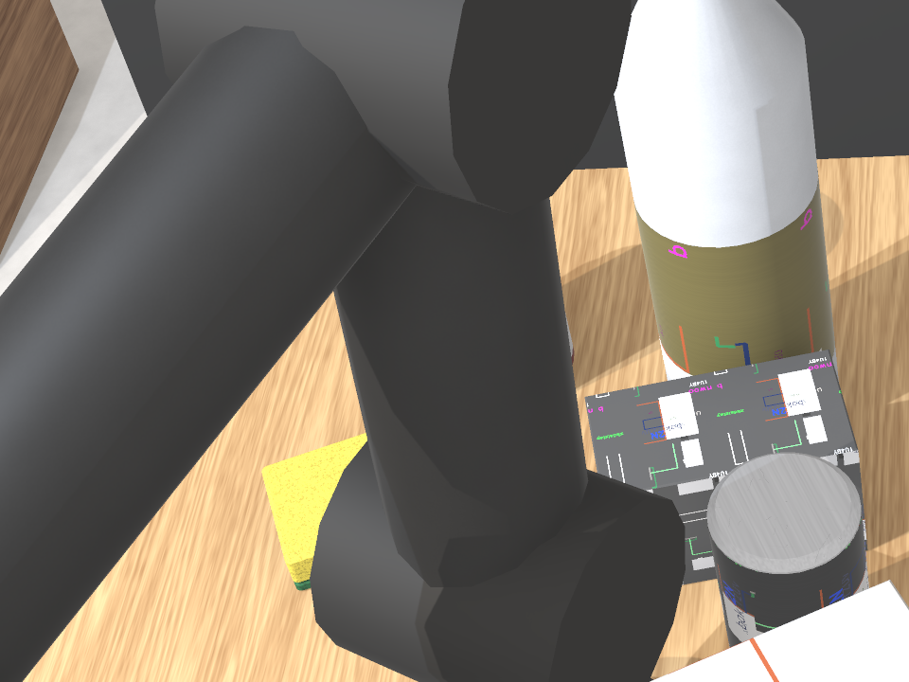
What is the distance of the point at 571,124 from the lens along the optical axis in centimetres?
64.5

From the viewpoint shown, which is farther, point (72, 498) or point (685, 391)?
point (685, 391)

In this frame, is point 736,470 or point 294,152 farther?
point 736,470

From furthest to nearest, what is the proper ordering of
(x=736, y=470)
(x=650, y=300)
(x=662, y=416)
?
1. (x=650, y=300)
2. (x=662, y=416)
3. (x=736, y=470)

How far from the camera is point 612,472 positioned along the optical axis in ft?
3.215

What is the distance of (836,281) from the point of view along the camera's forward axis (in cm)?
114.4

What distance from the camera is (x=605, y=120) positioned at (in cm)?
138.0

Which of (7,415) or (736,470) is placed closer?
(7,415)

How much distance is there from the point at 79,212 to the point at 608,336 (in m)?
0.569

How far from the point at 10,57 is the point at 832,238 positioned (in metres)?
1.436

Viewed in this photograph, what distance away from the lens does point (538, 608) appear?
748mm

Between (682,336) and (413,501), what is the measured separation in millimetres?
311

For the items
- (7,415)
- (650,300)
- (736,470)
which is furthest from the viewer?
(650,300)

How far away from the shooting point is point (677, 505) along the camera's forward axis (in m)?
0.979

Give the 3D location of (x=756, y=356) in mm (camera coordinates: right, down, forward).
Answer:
(147, 8, 1011)

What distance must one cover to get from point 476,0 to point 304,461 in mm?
546

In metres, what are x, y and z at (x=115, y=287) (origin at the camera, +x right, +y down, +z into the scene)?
(-0.097, -0.015, 0.596)

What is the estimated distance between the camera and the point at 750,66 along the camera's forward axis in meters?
0.898

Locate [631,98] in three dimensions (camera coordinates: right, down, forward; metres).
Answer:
(0.078, -0.107, 0.920)

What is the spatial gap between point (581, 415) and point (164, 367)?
540 millimetres

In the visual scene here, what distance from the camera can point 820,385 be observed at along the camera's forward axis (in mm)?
991

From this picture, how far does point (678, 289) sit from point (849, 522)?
0.539 feet

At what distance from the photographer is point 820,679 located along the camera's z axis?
622 mm
